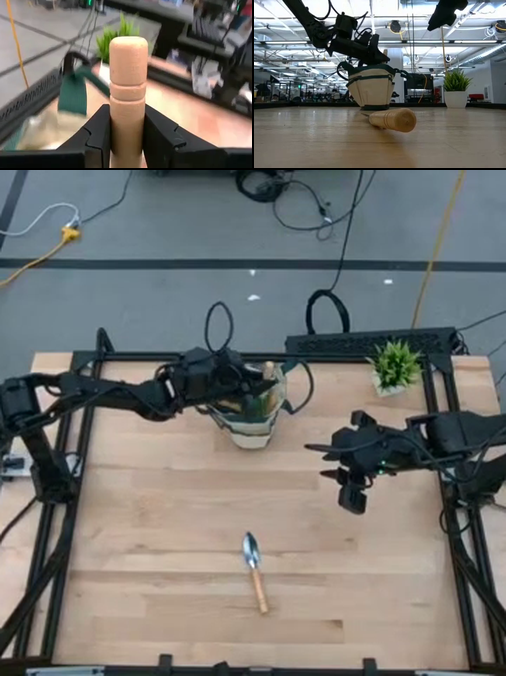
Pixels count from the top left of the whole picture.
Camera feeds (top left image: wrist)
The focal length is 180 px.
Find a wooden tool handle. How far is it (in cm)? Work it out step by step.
Pixel: (129, 82)
Edges: (109, 106), (144, 106)
Apparent size = 144 - 109 = 35 px
Physical size ≈ 1.7 cm
Depth = focal length · physical size / apparent size = 180 · 1.7 / 35 = 8.7 cm
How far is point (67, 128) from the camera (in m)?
0.144
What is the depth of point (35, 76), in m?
1.875
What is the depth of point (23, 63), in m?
2.048
